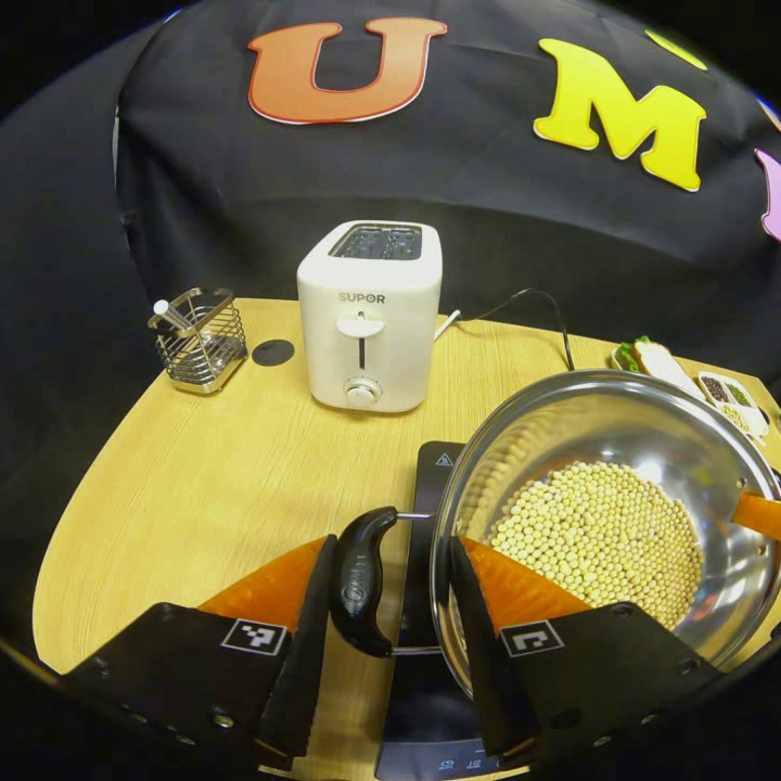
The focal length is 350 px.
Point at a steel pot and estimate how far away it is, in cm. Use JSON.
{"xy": [580, 418], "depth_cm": 21.4}
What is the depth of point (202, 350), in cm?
29.9
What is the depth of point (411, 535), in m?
0.207
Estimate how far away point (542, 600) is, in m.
0.083
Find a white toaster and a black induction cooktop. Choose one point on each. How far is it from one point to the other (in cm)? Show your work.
White toaster: at (369, 315), depth ~ 25.1 cm
Black induction cooktop: at (423, 499), depth ~ 22.5 cm
Gap in the image plane ~ 15.3 cm
Depth gap = 25.1 - 22.5 = 2.6 cm
Distance = sqrt(gap in the image plane**2 + depth gap**2) = sqrt(15.3**2 + 2.6**2) = 15.5 cm
